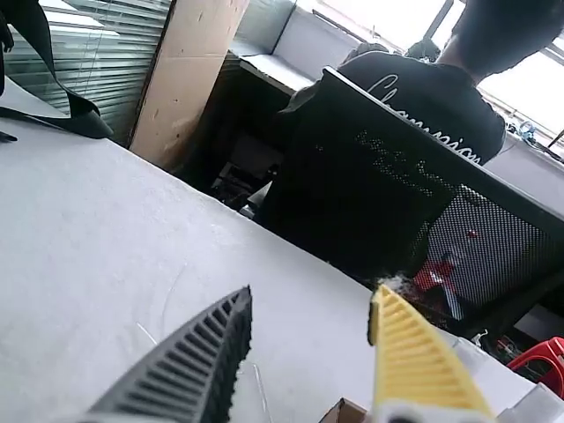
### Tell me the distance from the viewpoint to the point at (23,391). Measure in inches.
Around 10.4 inches

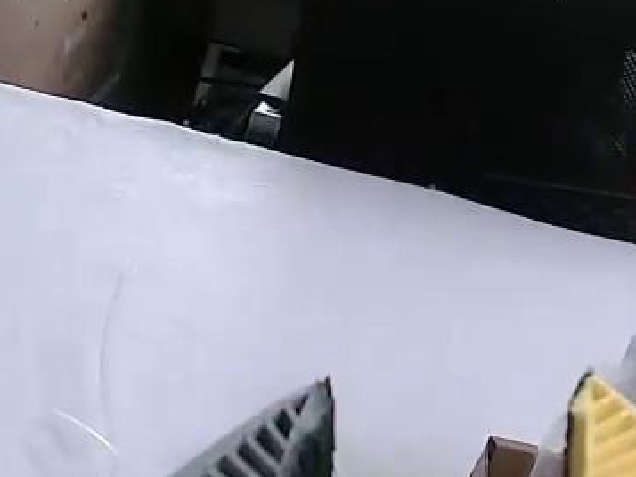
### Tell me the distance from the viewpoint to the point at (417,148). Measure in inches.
Around 32.2 inches

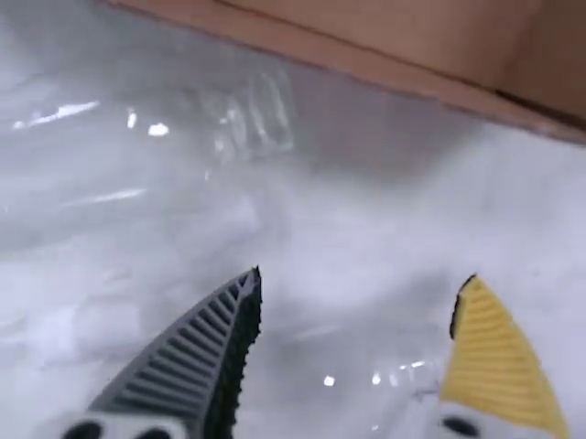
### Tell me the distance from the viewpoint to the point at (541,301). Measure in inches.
Around 5.3 inches

